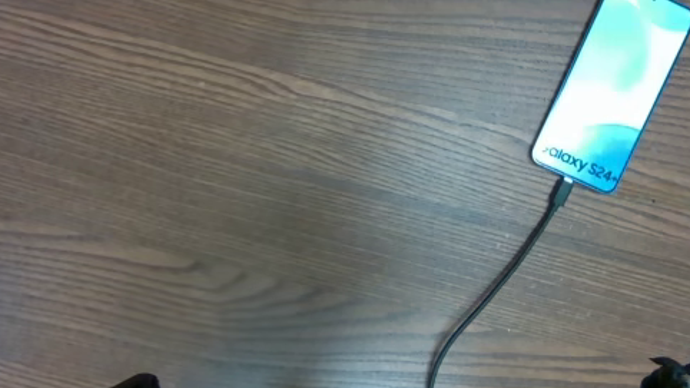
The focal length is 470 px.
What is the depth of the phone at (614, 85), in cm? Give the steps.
Physical span ≈ 7.3 cm
Opposite edges: (572, 66), (654, 104)
Span in pixels = √((654 - 572)² + (104 - 66)²) = 90 px
Distance = focal length · physical span / span in pixels = 470 · 7.3 / 90 = 38.1 cm
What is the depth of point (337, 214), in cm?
37.7
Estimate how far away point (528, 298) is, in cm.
39.0
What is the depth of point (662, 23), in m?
0.36
